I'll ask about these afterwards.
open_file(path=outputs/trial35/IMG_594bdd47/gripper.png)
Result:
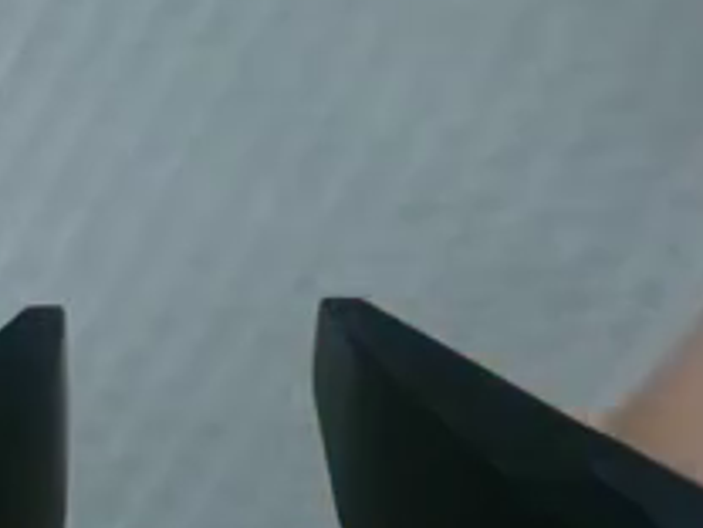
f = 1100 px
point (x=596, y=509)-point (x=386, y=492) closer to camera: point (x=596, y=509)
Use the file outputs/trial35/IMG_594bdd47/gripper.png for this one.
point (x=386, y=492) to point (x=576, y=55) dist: 9.8cm
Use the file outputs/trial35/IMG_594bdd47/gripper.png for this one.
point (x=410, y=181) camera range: 17.2cm
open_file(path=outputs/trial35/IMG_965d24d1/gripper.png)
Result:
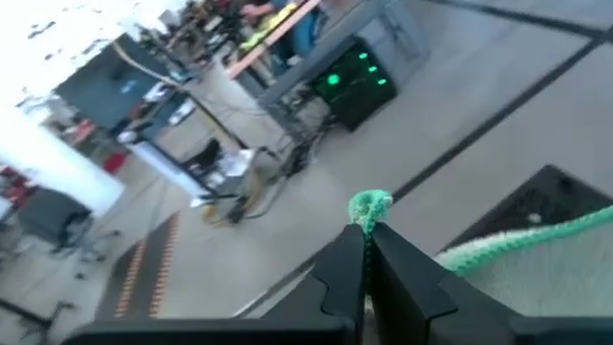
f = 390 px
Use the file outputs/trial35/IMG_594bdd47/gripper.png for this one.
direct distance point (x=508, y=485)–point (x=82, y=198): 11.5cm
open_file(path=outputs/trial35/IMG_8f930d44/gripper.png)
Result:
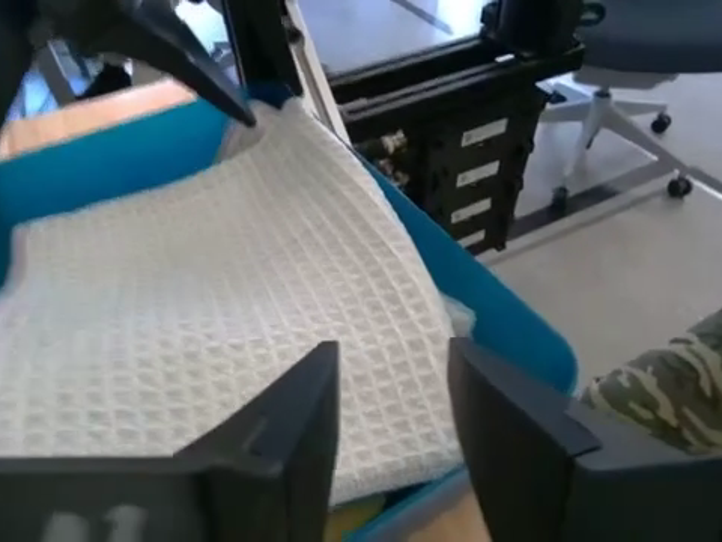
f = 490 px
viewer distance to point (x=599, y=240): 137.9cm
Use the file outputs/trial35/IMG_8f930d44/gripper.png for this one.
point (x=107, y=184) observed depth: 27.9cm
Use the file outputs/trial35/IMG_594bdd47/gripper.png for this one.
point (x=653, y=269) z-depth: 17.2cm
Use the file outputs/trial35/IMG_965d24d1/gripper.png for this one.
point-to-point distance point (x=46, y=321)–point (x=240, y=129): 267.6cm
